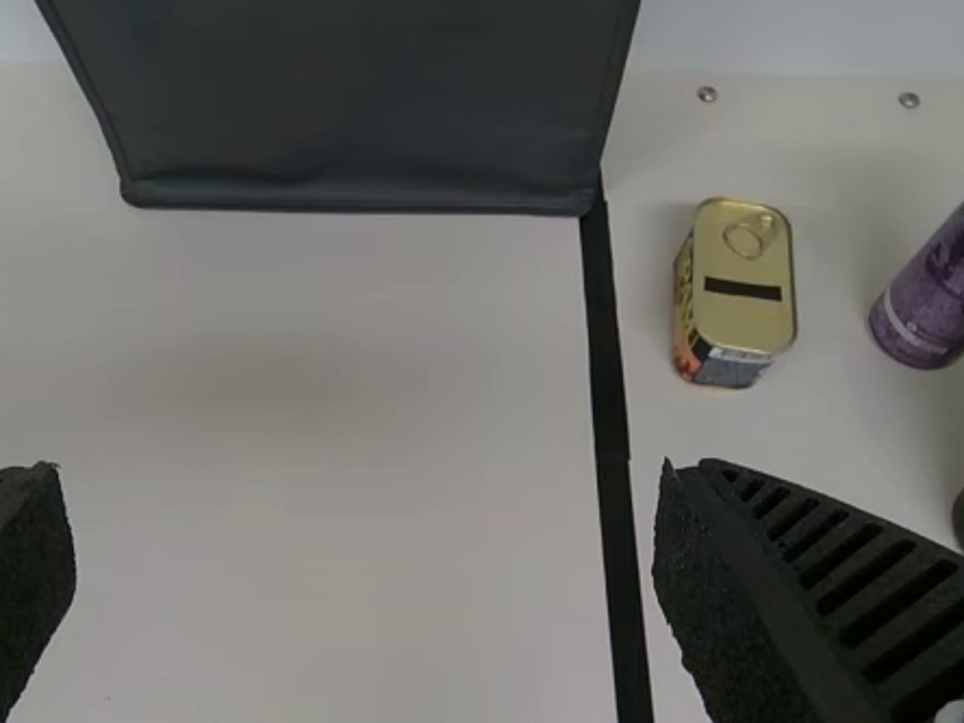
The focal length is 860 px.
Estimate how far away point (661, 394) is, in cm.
48.7
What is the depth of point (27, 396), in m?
0.479
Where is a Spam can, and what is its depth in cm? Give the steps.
Position in the image: (734, 268)
Edge pixels: (734, 200), (734, 387)
Apparent span = 387 - 200 = 187 px
Physical span ≈ 10.9 cm
Distance = focal length · physical span / apparent span = 860 · 10.9 / 187 = 50.1 cm
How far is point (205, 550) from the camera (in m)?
0.443
